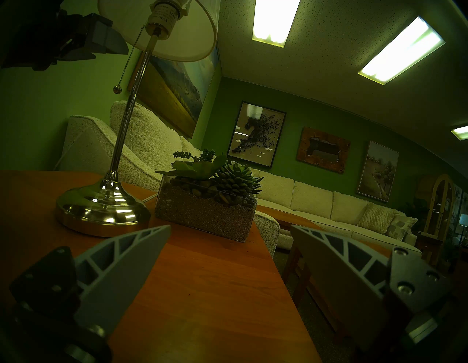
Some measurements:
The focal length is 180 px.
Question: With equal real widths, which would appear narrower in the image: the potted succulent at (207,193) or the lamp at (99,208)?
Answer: the potted succulent

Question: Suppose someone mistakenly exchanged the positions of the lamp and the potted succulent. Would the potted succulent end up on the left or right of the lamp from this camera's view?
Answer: left

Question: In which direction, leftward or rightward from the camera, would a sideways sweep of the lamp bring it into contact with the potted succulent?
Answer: rightward

